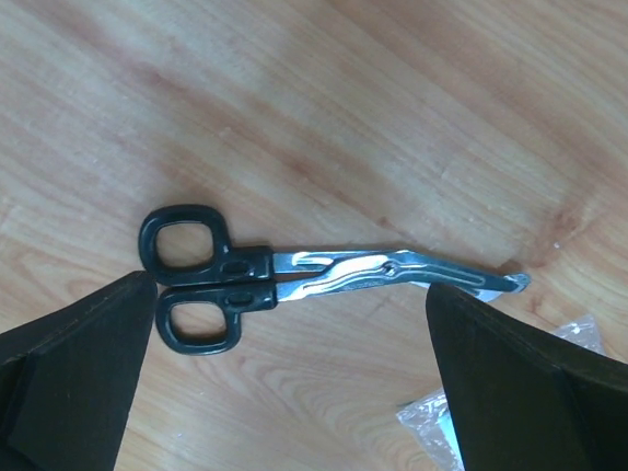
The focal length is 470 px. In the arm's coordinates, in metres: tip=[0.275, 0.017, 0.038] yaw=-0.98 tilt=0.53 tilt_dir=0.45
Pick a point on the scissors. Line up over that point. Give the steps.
Scissors: at (232, 283)
Going straight down, the gripper lands at: (284, 252)
Offset right in the image ≈ -0.020 m
Offset up in the image ≈ -0.012 m
Image right, in the arm's axes = (cos(yaw), sin(yaw)) = (cos(-0.98), sin(-0.98)) = (0.557, -0.830)
Image up, in the arm's axes = (-sin(yaw), cos(yaw)) = (0.830, 0.557)
Move = offset right * image right + offset up * image up = -0.020 * (0.557, -0.830) + (-0.012) * (0.830, 0.557) = (-0.021, 0.010) m
Target = tip + move = (0.275, 0.017) + (-0.021, 0.010) = (0.254, 0.027) m
Distance to move = sqrt((-0.021)^2 + 0.010^2) = 0.023 m
Lined up already (within 0.02 m)? 0.023 >= 0.02, so no
